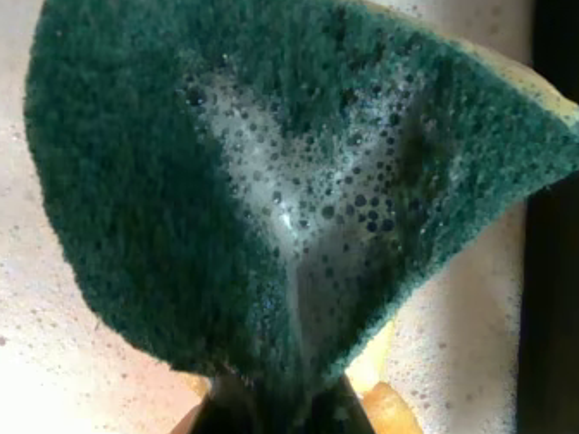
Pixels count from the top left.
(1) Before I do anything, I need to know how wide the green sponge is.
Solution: 0.067 meters
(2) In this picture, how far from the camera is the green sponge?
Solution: 0.083 meters
